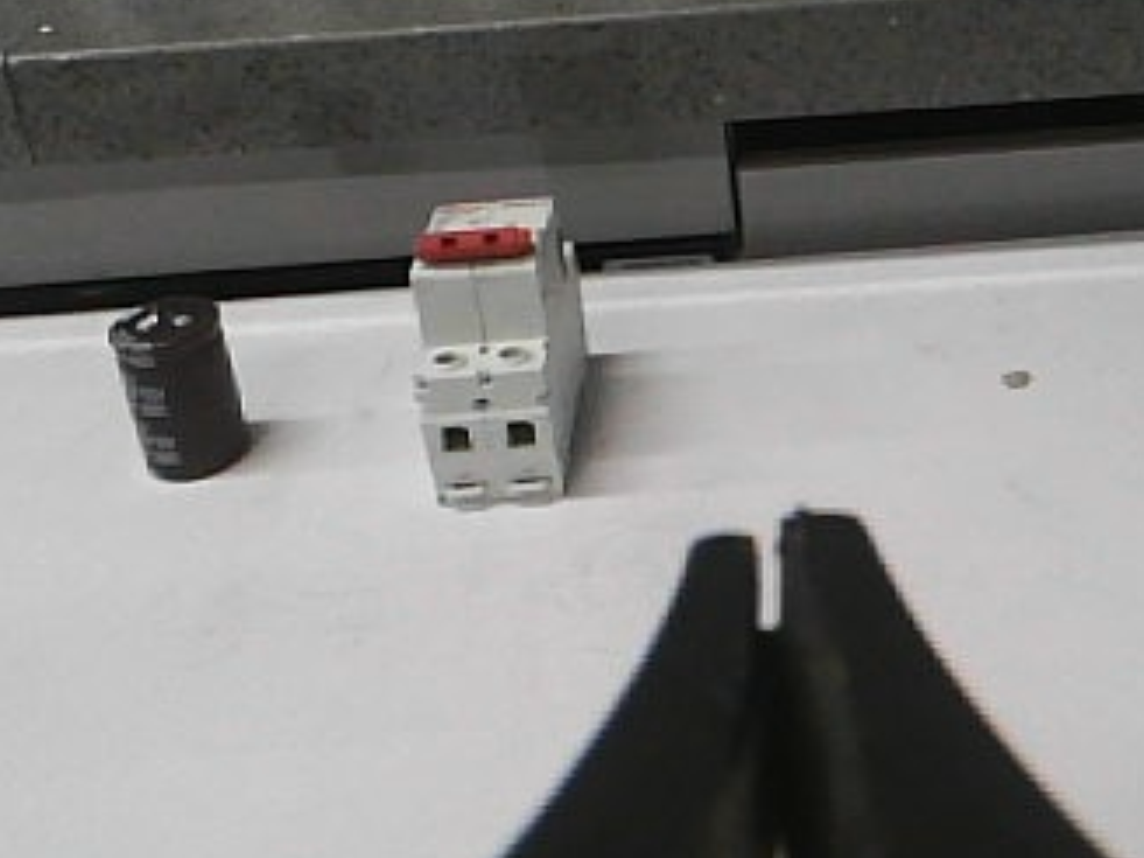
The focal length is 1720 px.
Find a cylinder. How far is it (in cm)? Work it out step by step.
Location: (169, 348)
Opposite edges: (158, 304), (204, 473)
Span in pixels = sqrt((204 - 158)^2 + (473 - 304)^2) = 175 px
True span ≈ 5.0 cm
Distance = focal length * true span / span in pixels = 1720 * 5.0 / 175 = 49.1 cm
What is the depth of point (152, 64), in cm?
55.1
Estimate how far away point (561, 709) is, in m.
0.40
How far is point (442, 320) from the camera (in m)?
0.47
